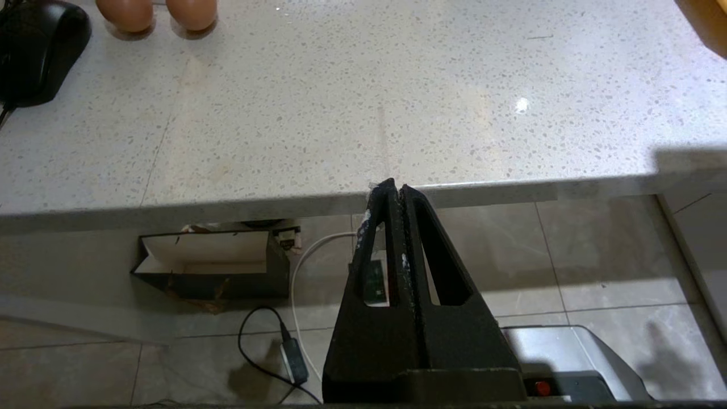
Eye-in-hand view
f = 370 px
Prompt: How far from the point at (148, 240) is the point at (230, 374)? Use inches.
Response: 16.5 in

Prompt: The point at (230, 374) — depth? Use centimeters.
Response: 99.5 cm

